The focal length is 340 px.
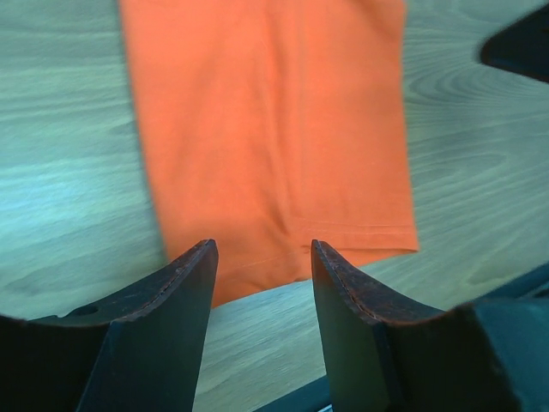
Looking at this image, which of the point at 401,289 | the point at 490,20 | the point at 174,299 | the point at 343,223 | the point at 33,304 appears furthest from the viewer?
the point at 490,20

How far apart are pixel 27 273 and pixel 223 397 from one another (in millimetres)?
124

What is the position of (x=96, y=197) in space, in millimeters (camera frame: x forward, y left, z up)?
(176, 95, 7)

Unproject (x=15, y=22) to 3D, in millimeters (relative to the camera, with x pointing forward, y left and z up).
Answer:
(166, 130, 94)

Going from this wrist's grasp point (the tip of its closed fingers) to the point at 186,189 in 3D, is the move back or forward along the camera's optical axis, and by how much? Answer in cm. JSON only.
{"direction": "forward", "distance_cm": 4.3}

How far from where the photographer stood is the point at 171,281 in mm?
96

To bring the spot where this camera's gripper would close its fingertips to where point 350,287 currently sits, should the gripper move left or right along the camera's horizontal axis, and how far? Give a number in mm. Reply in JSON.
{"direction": "right", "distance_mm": 26}

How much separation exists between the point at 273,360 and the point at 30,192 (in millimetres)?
164

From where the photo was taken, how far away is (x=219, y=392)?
19.4cm

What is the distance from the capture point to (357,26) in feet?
0.824

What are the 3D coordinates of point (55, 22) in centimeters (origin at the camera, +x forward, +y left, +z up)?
(17.3, 11.6, 9.8)

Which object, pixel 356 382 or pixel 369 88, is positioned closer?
pixel 356 382

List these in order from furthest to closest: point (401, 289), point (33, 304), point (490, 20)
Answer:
1. point (490, 20)
2. point (401, 289)
3. point (33, 304)

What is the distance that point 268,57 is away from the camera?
218mm

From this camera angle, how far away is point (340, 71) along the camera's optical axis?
0.798 feet

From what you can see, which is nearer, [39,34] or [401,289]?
[39,34]

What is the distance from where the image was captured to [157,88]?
19.0cm

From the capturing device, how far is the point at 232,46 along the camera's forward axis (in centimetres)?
20.9

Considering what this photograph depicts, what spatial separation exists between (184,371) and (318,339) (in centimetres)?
14.2

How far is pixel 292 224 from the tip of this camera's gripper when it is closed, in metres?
0.070

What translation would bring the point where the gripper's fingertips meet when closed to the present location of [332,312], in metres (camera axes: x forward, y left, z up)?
(-0.052, -0.022, -0.013)

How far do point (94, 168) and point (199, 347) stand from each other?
114 millimetres

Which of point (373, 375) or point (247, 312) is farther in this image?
point (247, 312)

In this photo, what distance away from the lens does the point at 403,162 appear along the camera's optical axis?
26.4cm

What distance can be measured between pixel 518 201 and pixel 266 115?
268 mm

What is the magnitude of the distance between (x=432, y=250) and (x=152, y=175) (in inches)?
8.65

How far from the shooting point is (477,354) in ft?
0.111
